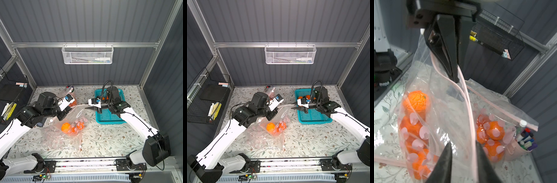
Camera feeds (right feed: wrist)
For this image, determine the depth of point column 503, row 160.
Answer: 43.4cm or so.
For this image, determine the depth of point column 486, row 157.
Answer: 7.4cm or so.
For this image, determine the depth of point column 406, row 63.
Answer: 58.8cm or so.
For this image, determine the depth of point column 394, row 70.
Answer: 49.9cm or so.
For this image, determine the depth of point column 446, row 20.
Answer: 12.1cm or so.
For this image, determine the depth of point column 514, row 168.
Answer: 43.1cm or so.
